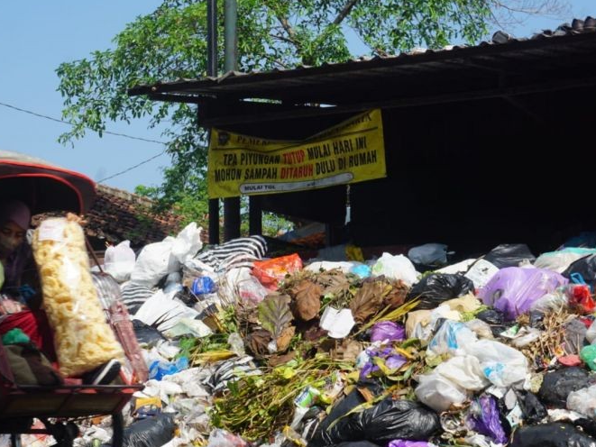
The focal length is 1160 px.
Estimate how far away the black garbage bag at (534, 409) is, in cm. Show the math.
Edges: (524, 390), (533, 423)
Actual span: about 24.3 cm
Apparent span = sqrt((533 - 524)^2 + (423 - 390)^2) = 34 px
Depth = focal length * actual span / apparent span = 1160 * 24.3 / 34 = 829.1 cm
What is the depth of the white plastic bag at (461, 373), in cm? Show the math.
Edges: (446, 360), (487, 386)
Actual span: about 36.2 cm
Apparent span = sqrt((487 - 446)^2 + (386 - 360)^2) = 49 px
Depth = focal length * actual span / apparent span = 1160 * 36.2 / 49 = 857.0 cm
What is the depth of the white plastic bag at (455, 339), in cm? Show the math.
Edges: (430, 339), (477, 339)
Actual span: about 37.3 cm
Apparent span = 477 - 430 = 47 px
Depth = focal length * actual span / apparent span = 1160 * 37.3 / 47 = 920.6 cm
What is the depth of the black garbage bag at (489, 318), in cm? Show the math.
Edges: (479, 311), (504, 323)
Actual span: about 24.5 cm
Apparent span = sqrt((504 - 479)^2 + (323 - 311)^2) = 28 px
Depth = focal length * actual span / apparent span = 1160 * 24.5 / 28 = 1015.0 cm
